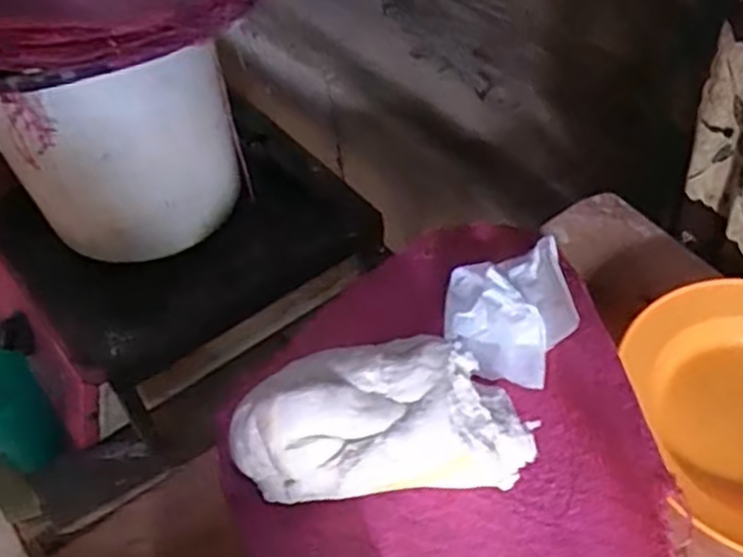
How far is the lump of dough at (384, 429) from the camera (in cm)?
49.4
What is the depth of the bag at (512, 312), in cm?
55.8
